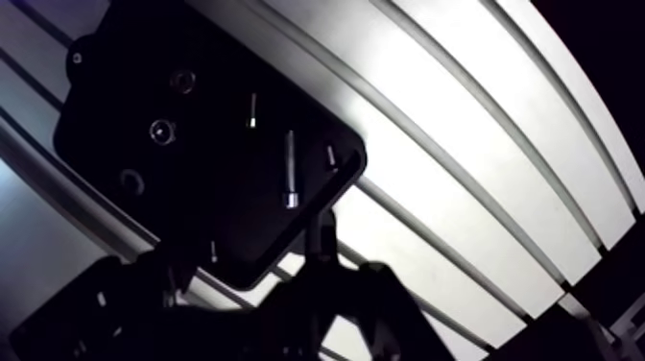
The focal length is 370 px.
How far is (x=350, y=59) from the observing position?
21.7 cm

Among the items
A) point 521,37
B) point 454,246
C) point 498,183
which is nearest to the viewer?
point 521,37

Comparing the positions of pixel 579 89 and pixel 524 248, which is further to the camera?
pixel 524 248

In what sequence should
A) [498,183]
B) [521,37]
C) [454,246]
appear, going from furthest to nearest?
[454,246]
[498,183]
[521,37]

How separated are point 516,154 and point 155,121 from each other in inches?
9.88

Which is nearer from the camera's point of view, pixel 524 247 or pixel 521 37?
pixel 521 37

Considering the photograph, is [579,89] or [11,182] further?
[11,182]

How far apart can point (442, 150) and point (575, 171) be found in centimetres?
11.6

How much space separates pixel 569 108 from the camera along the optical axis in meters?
0.221

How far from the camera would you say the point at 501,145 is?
0.234 metres

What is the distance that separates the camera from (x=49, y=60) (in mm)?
221

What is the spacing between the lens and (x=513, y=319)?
301 millimetres

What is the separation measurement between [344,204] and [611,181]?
9.07 inches

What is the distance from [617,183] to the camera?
244 mm

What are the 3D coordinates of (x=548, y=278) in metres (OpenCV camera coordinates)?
(0.209, 0.080, 0.281)

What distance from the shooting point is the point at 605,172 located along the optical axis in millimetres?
235

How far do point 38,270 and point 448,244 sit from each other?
0.397m

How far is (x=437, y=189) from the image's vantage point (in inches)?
9.87

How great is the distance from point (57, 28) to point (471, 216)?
35.3 centimetres

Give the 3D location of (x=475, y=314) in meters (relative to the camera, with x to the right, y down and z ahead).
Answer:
(0.142, 0.112, 0.298)

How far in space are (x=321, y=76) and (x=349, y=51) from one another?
24 mm

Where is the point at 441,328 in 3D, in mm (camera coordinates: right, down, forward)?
(112, 127, 308)

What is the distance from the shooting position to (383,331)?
10.1 centimetres
